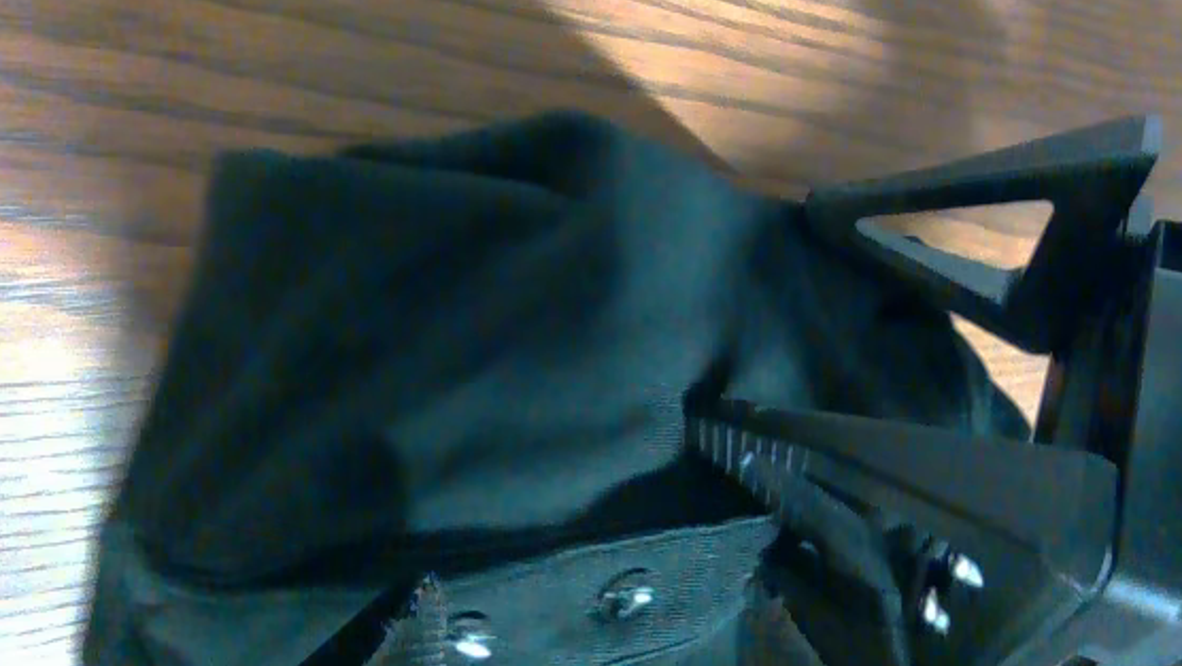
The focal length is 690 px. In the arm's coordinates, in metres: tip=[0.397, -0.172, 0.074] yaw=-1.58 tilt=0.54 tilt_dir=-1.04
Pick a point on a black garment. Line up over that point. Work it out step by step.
Black garment: at (475, 294)
Where the gripper would land: (440, 459)
Offset right in the picture ~ 0.011 m
Offset up in the picture ~ 0.035 m
Picture right, in the arm's axes = (cos(yaw), sin(yaw)) = (cos(-1.58), sin(-1.58)) = (-0.009, -1.000)
Picture up, in the arm's axes = (-sin(yaw), cos(yaw)) = (1.000, -0.009)
Move = offset right * picture right + offset up * picture up = 0.011 * (-0.009, -1.000) + 0.035 * (1.000, -0.009) = (0.035, -0.011) m
Goal = tip + move = (0.397, -0.172) + (0.035, -0.011) = (0.432, -0.183) m
Length of the move = sqrt(0.035**2 + (-0.011)**2) = 0.037 m
Lined up before moving (within 0.02 m)? 0.037 >= 0.02, so no
